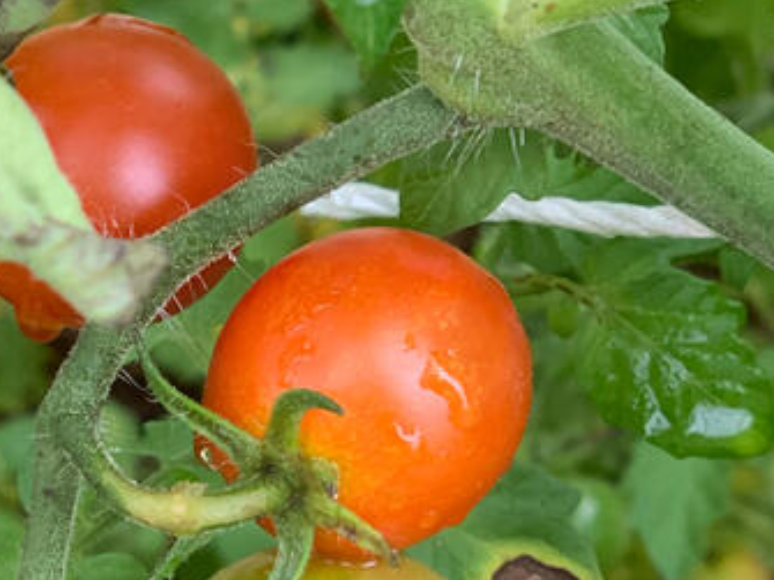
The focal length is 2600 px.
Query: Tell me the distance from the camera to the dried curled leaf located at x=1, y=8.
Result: 25.0 cm
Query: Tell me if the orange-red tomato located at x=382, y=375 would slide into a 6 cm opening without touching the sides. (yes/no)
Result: yes
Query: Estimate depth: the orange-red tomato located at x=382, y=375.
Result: 26.3 cm
